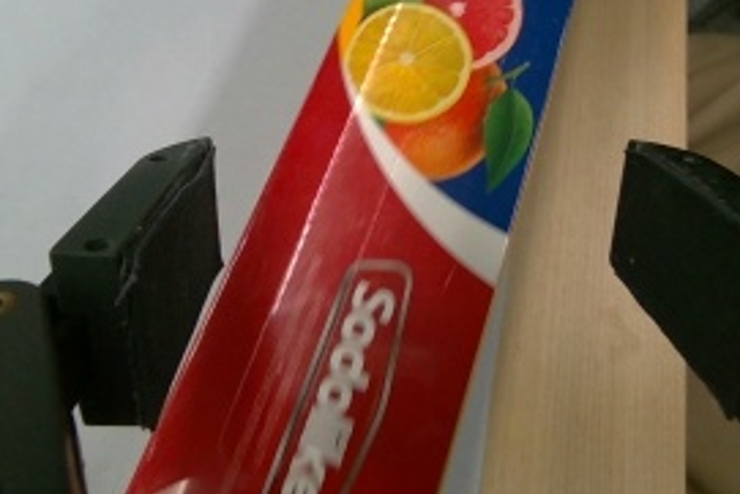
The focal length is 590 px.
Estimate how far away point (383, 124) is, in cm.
12.4
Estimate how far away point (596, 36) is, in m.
0.267
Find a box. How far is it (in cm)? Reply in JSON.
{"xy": [394, 197], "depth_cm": 11.9}
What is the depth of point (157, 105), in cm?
22.4
